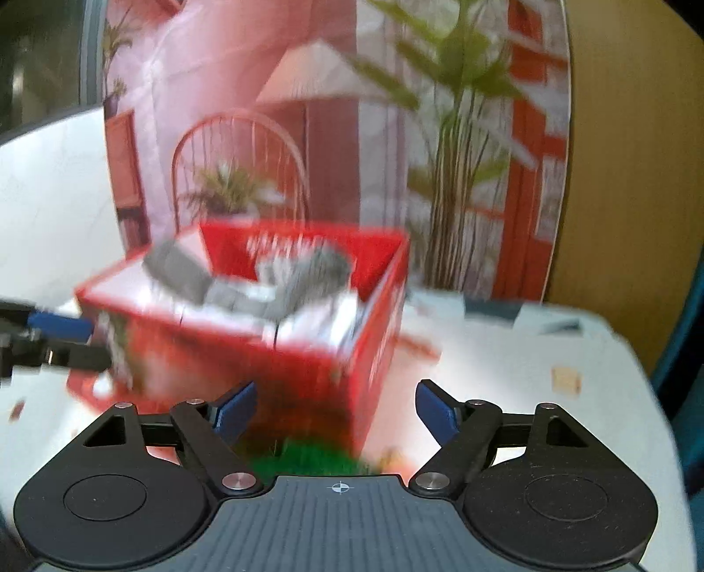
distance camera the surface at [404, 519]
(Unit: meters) Looking through the camera, the surface at [404, 519] is about 0.047 meters away.
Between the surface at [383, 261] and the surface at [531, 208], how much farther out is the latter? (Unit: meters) The difference in camera distance, the surface at [531, 208] minus the surface at [383, 261], is 0.128 meters.
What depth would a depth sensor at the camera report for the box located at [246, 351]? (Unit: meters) Looking through the camera, the box located at [246, 351] is about 0.201 meters away.
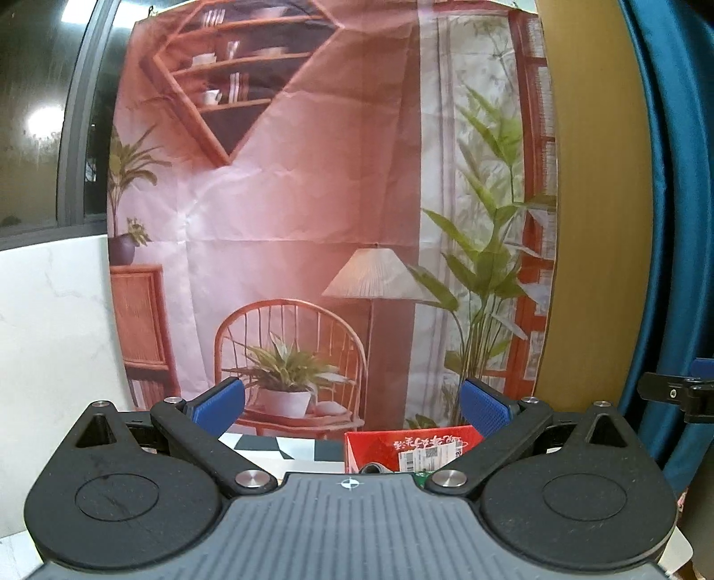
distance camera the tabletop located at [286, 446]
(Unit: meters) Looking through the camera, the tabletop located at [286, 446] is about 0.707 meters away.
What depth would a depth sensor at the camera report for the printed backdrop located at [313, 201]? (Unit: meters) Looking through the camera, the printed backdrop located at [313, 201] is about 0.736 meters away.
